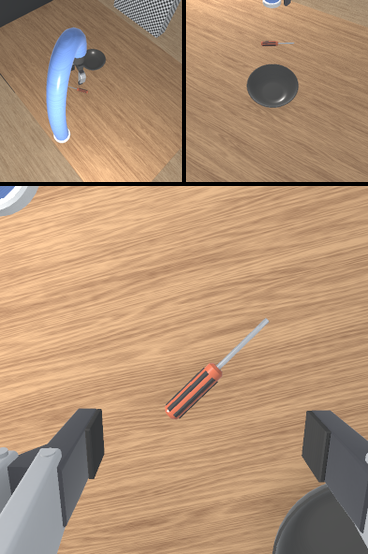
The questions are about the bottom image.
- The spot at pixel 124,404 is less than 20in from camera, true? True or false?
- true
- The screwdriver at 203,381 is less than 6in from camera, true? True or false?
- false
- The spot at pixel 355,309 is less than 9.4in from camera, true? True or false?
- false
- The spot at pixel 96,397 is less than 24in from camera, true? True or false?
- true
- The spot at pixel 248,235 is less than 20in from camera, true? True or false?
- true
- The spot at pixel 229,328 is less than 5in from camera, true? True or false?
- false
